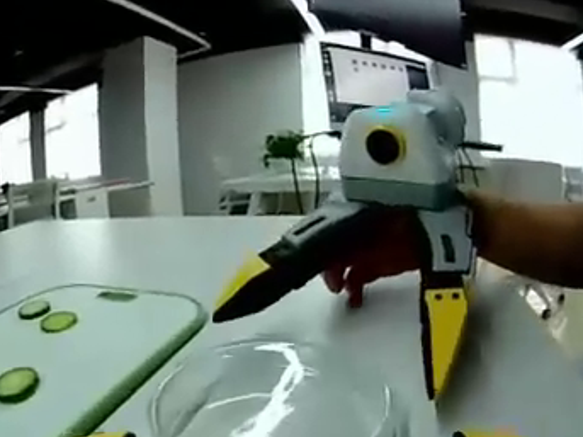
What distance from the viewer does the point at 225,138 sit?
195.64 inches

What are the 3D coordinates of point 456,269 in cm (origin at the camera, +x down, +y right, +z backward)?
(2.6, 8.9, -17.9)

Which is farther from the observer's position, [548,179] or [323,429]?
[548,179]

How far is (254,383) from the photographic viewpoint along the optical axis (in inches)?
7.14

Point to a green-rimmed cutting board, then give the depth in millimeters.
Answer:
(102,349), 203 millimeters

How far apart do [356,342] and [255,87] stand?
16.306 feet

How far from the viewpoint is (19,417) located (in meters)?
0.123

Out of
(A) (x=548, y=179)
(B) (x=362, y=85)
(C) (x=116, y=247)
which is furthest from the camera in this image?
(A) (x=548, y=179)

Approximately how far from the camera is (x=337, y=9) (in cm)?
71.1

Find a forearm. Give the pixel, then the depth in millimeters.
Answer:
(553,230), 270 millimeters

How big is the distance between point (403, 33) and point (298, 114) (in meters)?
3.957

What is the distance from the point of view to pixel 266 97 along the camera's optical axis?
4.760m

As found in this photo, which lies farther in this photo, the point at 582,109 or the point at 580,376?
the point at 582,109

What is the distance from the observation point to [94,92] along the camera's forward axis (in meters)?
4.748

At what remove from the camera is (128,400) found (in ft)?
0.526

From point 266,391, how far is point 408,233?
145 mm

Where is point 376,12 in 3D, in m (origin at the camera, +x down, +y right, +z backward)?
(-0.514, 0.205, -0.769)

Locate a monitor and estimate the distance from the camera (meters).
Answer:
[374,77], 0.896 meters

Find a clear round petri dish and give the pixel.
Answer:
[272,422]

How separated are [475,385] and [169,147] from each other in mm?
4741

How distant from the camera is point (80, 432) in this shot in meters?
0.127
